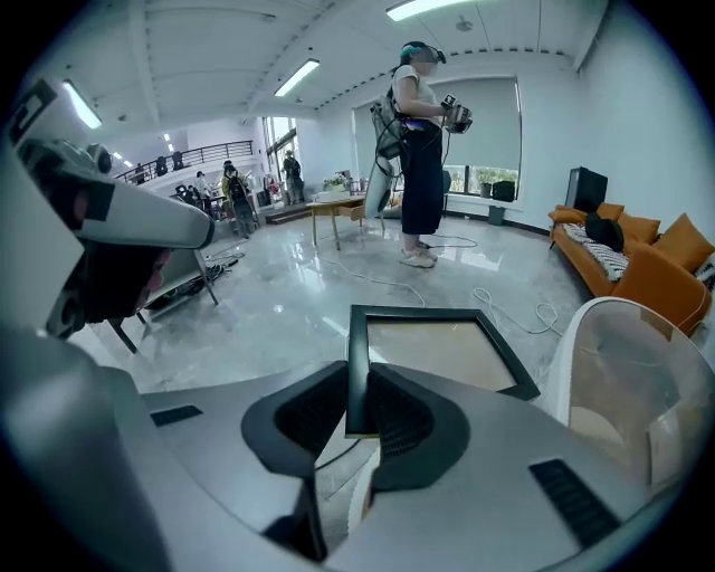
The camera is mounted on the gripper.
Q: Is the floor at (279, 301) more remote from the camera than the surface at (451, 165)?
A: No
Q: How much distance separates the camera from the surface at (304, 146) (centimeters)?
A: 425.0
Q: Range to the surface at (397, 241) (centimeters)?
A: 168.4
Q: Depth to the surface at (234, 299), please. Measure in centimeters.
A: 101.2
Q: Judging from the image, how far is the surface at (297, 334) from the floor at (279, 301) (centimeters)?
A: 33.8
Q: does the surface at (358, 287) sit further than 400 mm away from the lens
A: Yes
